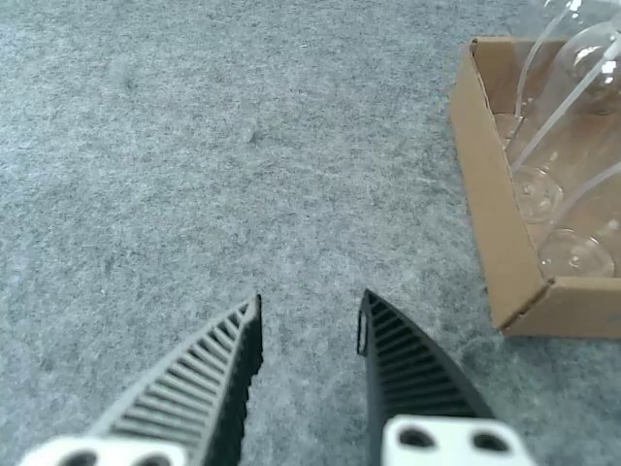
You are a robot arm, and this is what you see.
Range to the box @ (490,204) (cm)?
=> Roughly 21 centimeters.
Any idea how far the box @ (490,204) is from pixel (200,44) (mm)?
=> Roughly 245 millimeters.
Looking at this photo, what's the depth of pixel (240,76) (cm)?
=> Roughly 31 centimeters.
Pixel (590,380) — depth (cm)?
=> Roughly 19 centimeters.
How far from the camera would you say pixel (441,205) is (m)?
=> Roughly 0.25 meters.
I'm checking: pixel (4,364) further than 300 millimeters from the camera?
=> No.
